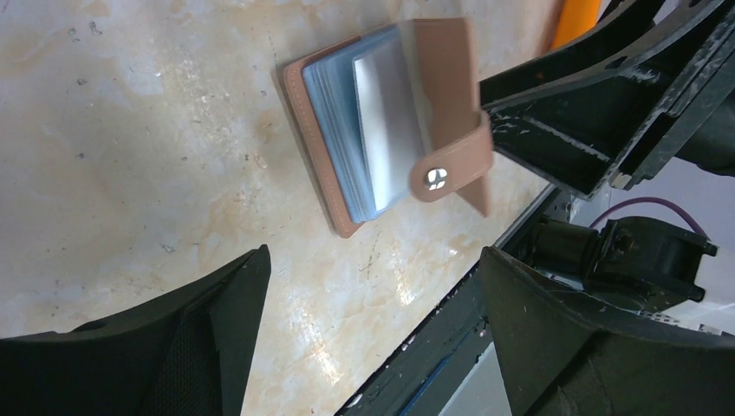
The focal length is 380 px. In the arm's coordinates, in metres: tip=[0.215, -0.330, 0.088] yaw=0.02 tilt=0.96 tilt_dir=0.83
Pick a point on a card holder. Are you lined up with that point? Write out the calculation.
Card holder: at (450, 160)
Spot straight below the gripper: (275, 221)
Error right in the picture ≈ 0.036 m
Error up in the picture ≈ 0.036 m
Picture right, in the arm's axes = (cos(yaw), sin(yaw)) = (cos(0.02), sin(0.02)) = (1.000, 0.020)
Picture up, in the arm's axes = (-sin(yaw), cos(yaw)) = (-0.020, 1.000)
Move = error right × picture right + error up × picture up = 0.036 × (1.000, 0.020) + 0.036 × (-0.020, 1.000) = (0.035, 0.037) m
New position = tip + move = (0.215, -0.330) + (0.035, 0.037) = (0.250, -0.293) m
Length of the move = √(0.035² + 0.037²) = 0.051 m
Lined up (within 0.02 m)? 0.051 ≥ 0.02, so no
